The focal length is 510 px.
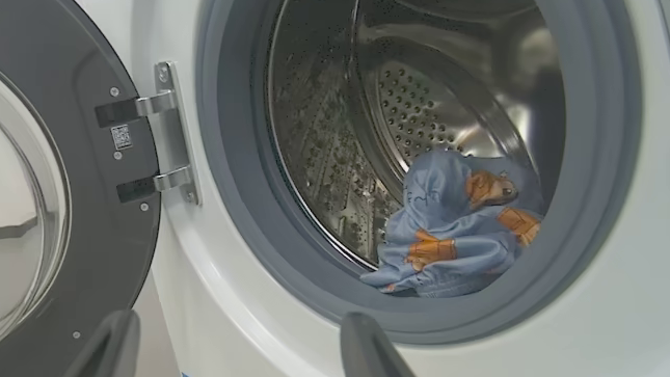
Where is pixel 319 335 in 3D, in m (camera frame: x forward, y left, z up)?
(0.479, 0.014, -0.139)

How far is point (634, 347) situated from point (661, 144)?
11.4cm

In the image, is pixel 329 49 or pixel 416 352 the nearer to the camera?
pixel 416 352

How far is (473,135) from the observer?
723mm

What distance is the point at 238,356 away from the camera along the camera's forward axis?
54.0 centimetres

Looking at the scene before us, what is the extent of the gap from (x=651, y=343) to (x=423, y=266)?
176mm

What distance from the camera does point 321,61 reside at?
750 millimetres

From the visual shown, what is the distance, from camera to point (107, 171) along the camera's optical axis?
1.519ft

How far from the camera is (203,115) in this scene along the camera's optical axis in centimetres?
48.0

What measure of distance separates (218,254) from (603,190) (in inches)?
13.95

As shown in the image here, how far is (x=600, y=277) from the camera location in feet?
1.044

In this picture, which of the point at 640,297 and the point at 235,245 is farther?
the point at 235,245

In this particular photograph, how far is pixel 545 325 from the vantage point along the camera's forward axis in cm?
34.6

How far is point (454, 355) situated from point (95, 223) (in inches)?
13.40

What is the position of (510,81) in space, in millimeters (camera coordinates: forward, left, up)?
(684, -198, 120)

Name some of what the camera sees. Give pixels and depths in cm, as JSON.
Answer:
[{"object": "door hinge", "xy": [168, 131], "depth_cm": 50.5}]

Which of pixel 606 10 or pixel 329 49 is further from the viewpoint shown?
pixel 329 49

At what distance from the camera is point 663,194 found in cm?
29.1
